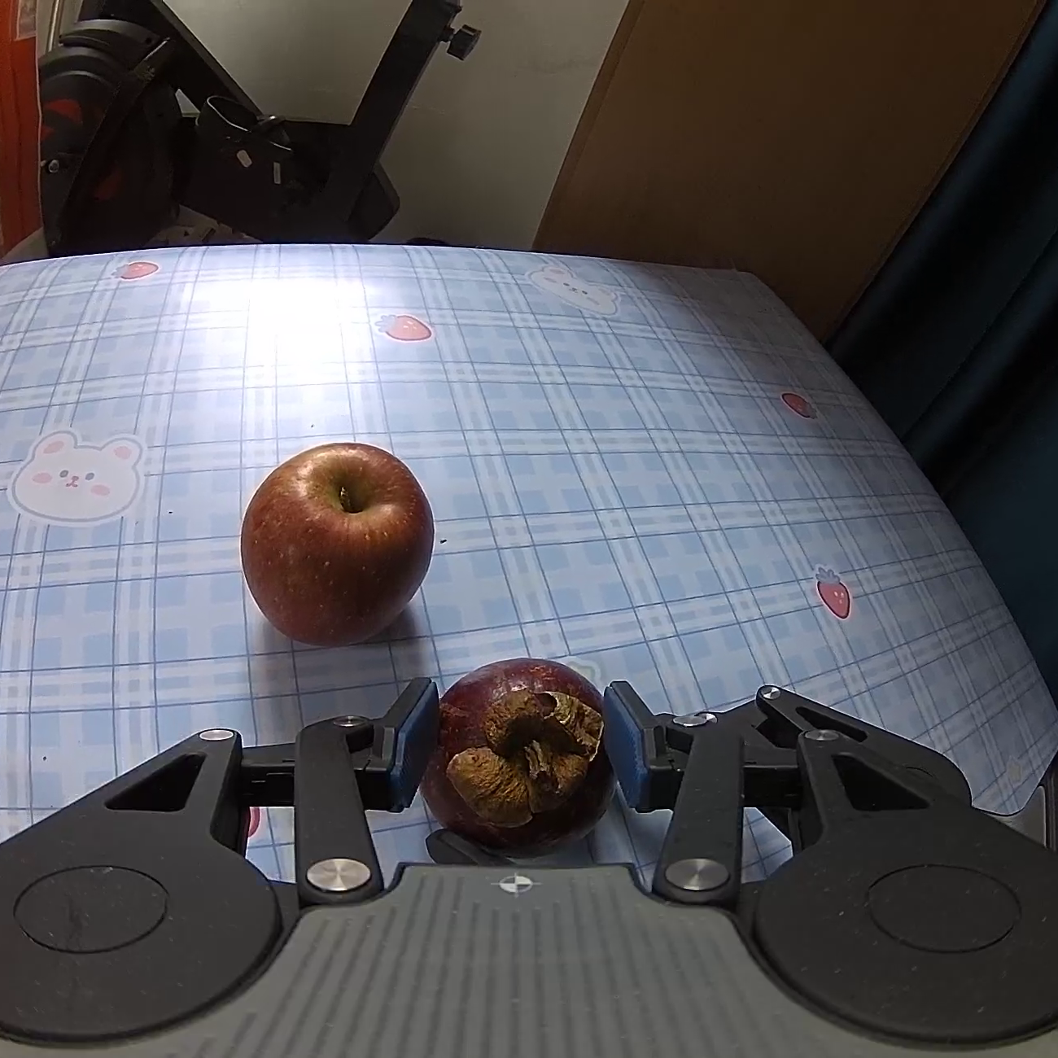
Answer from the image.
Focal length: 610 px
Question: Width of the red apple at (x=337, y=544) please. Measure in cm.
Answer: 6.3

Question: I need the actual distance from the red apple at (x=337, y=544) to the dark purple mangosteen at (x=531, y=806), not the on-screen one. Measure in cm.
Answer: 8.9

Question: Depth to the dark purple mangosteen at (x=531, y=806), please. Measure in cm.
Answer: 14.3

